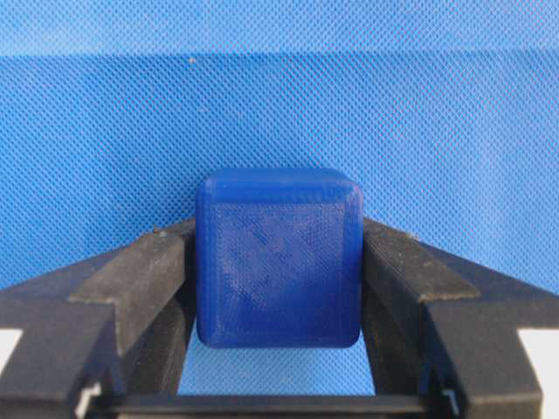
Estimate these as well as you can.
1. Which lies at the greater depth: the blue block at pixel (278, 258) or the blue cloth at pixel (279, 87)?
I think the blue cloth.
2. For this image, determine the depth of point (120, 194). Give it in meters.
That's 0.170 meters.
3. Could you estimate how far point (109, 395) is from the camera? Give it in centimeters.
It's 8.7 centimeters away.
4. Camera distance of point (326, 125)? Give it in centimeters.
Around 16.7 centimeters.
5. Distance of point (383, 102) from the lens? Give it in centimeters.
It's 16.7 centimeters away.
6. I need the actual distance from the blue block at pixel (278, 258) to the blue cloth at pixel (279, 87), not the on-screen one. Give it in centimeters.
I'd say 6.0 centimeters.
